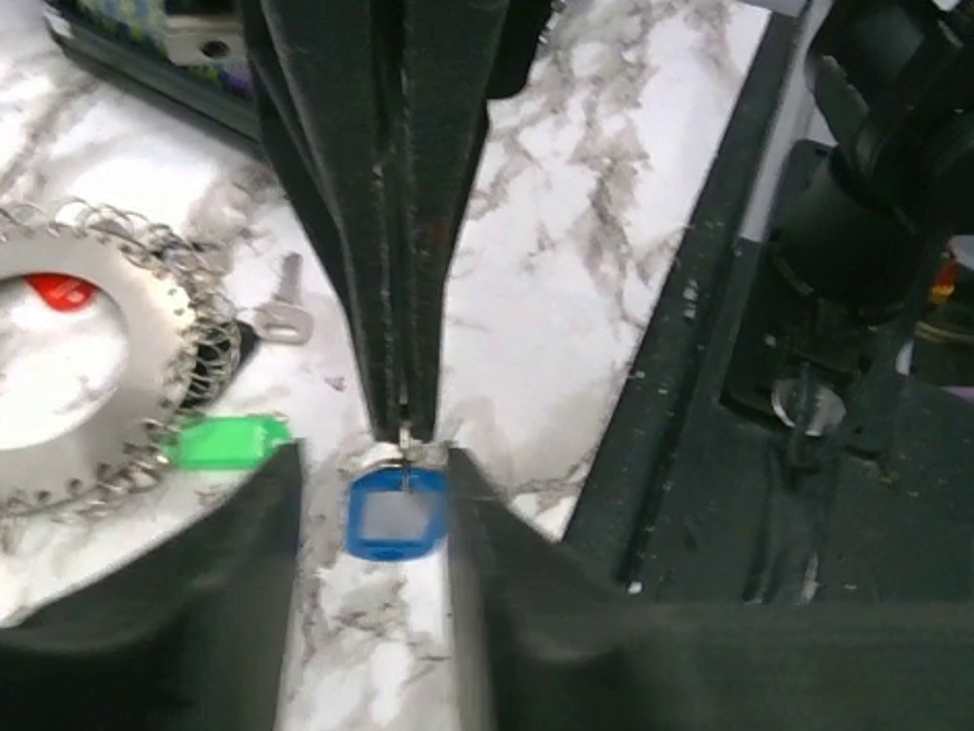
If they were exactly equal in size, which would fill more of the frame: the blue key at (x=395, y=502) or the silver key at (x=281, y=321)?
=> the blue key
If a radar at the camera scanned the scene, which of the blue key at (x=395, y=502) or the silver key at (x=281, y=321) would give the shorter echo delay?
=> the blue key
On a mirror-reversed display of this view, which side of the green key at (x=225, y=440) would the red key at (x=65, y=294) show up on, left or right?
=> right
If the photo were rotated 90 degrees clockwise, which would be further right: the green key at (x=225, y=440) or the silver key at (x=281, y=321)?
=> the silver key
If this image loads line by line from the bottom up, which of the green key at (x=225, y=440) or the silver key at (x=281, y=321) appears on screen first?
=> the green key
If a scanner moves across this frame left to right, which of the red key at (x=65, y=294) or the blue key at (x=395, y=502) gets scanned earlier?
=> the red key
